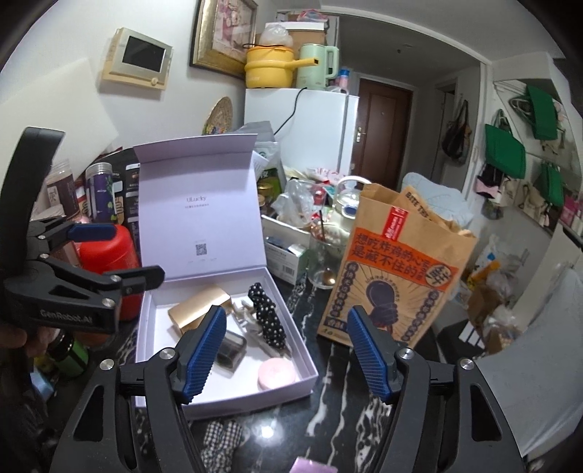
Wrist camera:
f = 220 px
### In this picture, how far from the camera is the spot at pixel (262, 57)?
27.3 in

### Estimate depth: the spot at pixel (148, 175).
13.3 in

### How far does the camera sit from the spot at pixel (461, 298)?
55.0 in

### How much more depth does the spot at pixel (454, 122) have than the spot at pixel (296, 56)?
25.3 in

